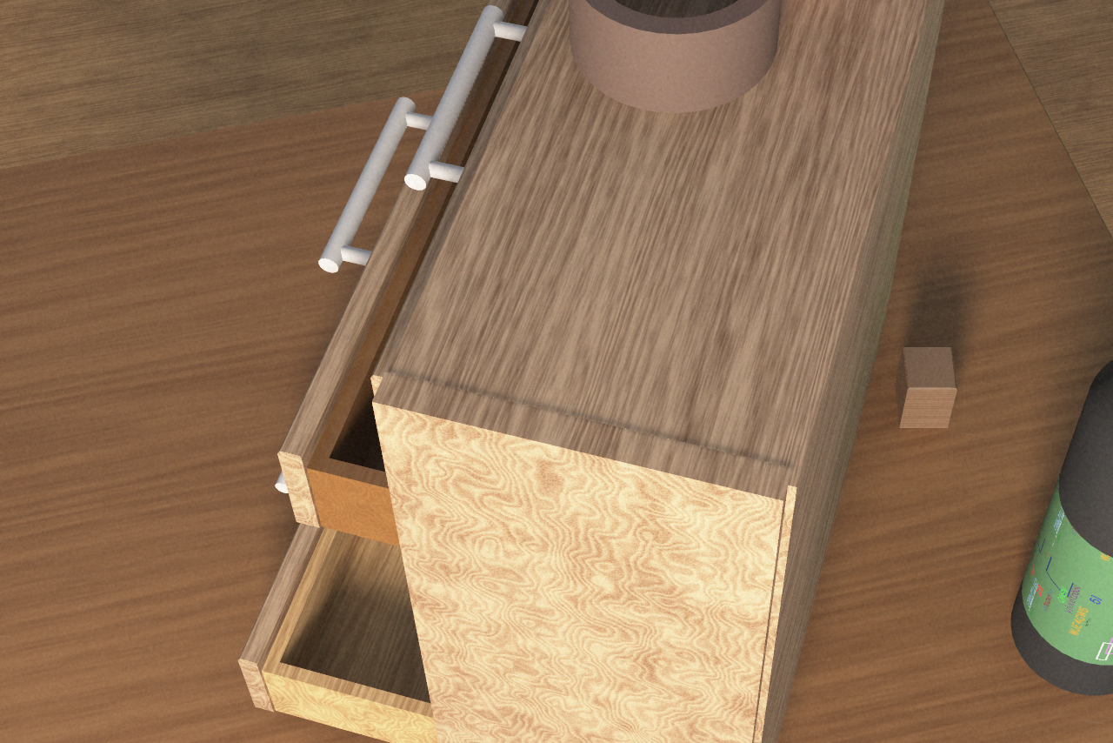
The vector from the block seen at (925, 387) to point (1078, 612) has a length of 20 cm.
The estimated depth of the block seen at (925, 387) from the camera is 119 cm.
Point (36, 244) sits 134 cm from the camera.
Seen from the camera, point (1078, 612) lies at a depth of 104 cm.
